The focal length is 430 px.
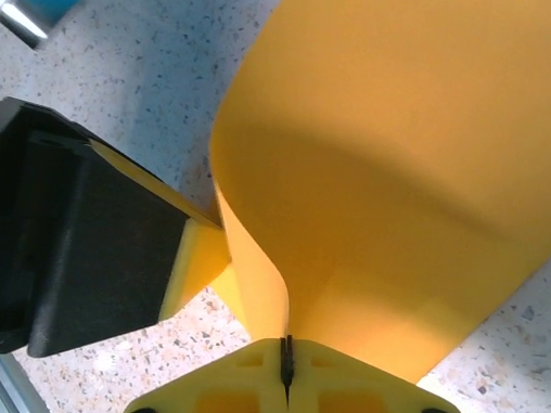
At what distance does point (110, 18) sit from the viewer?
20.8 centimetres

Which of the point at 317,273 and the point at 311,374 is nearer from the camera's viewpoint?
the point at 311,374

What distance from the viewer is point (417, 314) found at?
4.91 inches

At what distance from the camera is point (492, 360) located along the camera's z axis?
117 mm

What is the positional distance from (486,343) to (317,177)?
0.233ft

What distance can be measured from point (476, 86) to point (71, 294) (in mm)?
126

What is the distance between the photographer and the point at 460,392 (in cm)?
12.1

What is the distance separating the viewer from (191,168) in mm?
179

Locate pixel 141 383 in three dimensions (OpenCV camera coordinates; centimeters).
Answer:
(-6.2, 8.2, 19.8)

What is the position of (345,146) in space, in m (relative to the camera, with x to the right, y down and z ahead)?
(0.023, -0.019, 0.138)

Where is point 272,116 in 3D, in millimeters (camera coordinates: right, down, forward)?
(-1, -32, 153)

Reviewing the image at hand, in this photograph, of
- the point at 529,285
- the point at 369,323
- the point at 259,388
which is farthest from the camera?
the point at 369,323

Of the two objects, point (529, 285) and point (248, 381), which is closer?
point (248, 381)

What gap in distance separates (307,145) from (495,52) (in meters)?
0.062

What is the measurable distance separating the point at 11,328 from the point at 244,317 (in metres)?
0.076

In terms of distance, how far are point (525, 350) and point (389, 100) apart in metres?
0.080

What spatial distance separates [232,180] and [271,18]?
0.201 feet

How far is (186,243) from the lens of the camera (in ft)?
0.425

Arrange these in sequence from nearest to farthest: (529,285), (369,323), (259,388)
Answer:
(259,388) → (529,285) → (369,323)

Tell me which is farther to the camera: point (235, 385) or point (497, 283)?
point (497, 283)

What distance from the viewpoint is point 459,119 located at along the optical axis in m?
0.119

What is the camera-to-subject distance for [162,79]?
0.616 feet

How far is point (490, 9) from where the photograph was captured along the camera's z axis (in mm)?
115
